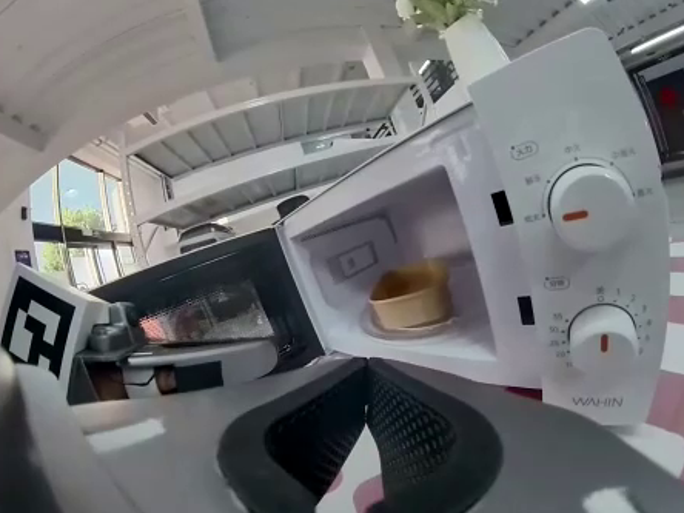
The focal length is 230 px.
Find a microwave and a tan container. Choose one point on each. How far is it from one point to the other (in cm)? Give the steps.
Microwave: at (535, 190), depth ≈ 10.3 cm
Tan container: at (412, 296), depth ≈ 27.6 cm
Difference in the image plane ≈ 9.4 cm
Depth difference = 27.6 - 10.3 = 17.3 cm
Straight-line distance = √(difference in the image plane² + depth difference²) = √(9.4² + 17.3²) = 19.7 cm
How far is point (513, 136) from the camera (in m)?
0.102
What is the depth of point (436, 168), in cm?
16.8
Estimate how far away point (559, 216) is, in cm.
8.7
